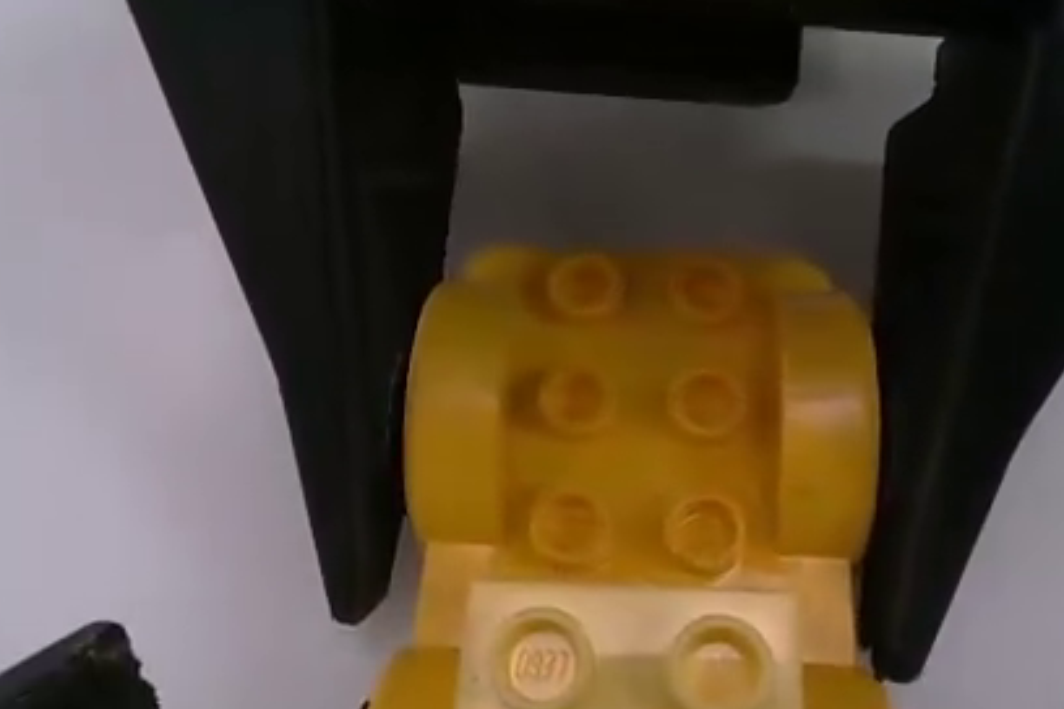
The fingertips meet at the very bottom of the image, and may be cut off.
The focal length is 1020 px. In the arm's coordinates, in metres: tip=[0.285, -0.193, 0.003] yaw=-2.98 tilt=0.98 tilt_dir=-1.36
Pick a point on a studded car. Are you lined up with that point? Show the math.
Studded car: at (632, 673)
Spot straight below the gripper: (612, 684)
Error right in the picture ≈ 0.001 m
Error up in the picture ≈ 0.001 m
Picture right, in the arm's axes = (cos(yaw), sin(yaw)) = (cos(-2.98), sin(-2.98)) = (-0.987, -0.161)
Picture up, in the arm's axes = (-sin(yaw), cos(yaw)) = (0.161, -0.987)
Move = error right × picture right + error up × picture up = 0.001 × (-0.987, -0.161) + 0.001 × (0.161, -0.987) = (-0.001, -0.001) m
Goal = tip + move = (0.285, -0.193) + (-0.001, -0.001) = (0.284, -0.194) m
Length of the move = √((-0.001)² + (-0.001)²) = 0.001 m
Lined up (within 0.02 m)? 0.001 < 0.02, so yes
